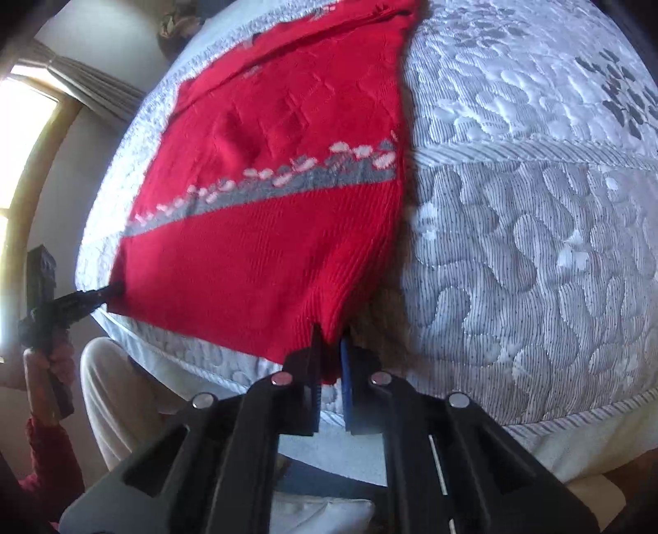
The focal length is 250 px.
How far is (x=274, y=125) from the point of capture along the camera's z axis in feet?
0.64

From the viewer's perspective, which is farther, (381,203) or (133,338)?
(133,338)

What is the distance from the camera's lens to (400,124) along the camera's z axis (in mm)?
141

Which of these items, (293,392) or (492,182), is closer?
(293,392)

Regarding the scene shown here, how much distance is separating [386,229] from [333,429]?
12.2 cm

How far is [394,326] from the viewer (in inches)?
4.93

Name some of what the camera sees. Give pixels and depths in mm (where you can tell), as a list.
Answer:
- grey-white quilted cover (535,230): 97 mm
- sweater (267,197): 171 mm
- window (25,123)

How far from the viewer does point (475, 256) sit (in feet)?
0.37

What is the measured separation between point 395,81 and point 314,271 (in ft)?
0.54

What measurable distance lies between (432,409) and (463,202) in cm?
10.5

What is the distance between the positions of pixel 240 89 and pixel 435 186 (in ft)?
0.97

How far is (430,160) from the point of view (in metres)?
0.13

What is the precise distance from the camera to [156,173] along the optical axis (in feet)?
0.96

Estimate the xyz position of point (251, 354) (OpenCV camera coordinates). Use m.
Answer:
(-0.054, 0.058, 0.158)

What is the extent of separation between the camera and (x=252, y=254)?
162mm

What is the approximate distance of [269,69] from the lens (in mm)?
245

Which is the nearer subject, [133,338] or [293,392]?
[293,392]

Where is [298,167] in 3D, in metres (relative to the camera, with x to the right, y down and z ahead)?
(-0.022, -0.073, 0.166)
